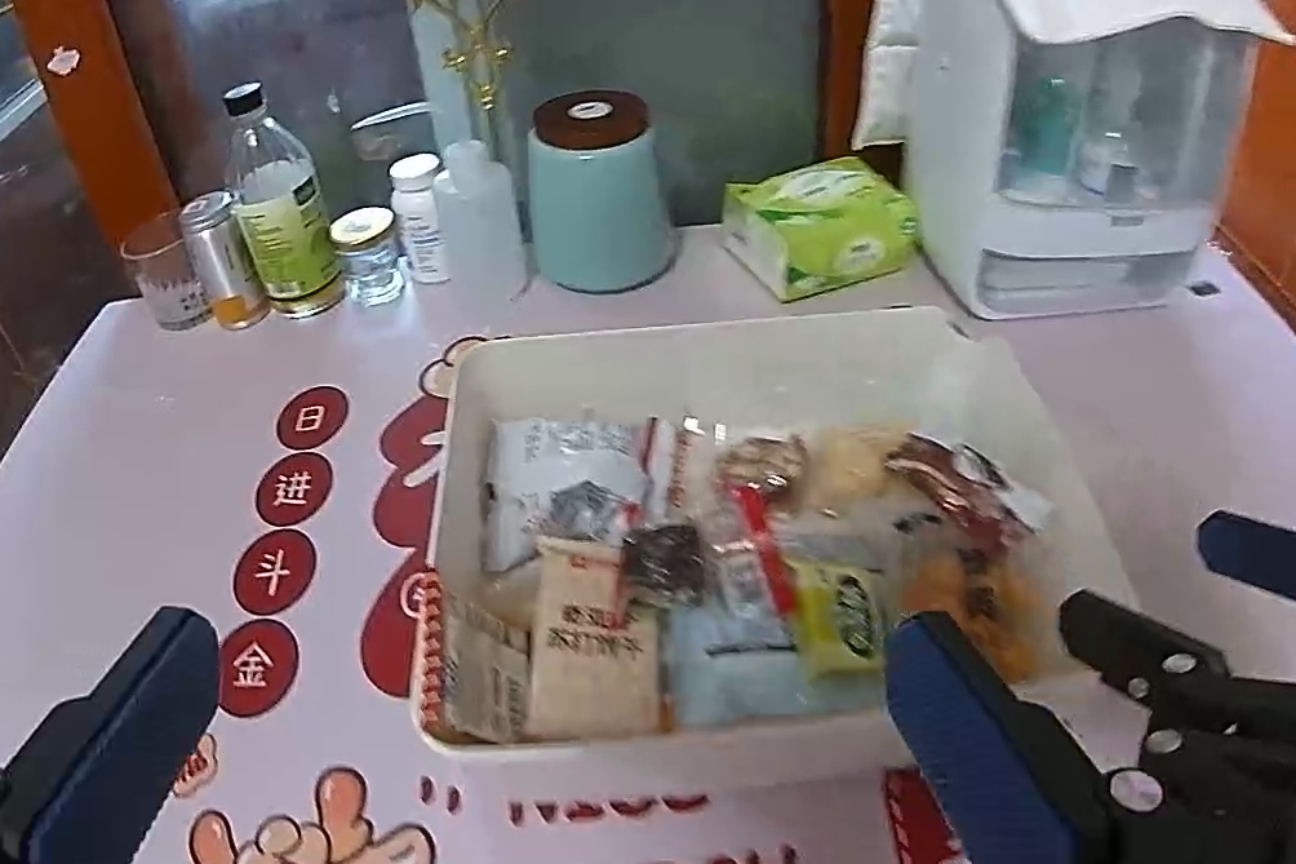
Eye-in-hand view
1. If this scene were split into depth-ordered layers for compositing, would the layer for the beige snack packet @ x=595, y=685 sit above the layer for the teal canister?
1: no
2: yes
2: yes
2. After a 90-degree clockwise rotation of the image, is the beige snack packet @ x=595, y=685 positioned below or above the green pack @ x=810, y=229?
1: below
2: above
2: above
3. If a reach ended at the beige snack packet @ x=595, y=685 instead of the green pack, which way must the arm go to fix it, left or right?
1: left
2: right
2: right
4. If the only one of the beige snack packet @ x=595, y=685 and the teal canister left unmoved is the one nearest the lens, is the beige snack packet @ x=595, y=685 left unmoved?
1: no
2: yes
2: yes
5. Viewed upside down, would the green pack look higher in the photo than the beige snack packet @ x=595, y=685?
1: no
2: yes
1: no
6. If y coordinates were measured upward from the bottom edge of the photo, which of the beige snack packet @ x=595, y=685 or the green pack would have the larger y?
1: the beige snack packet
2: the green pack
2: the green pack
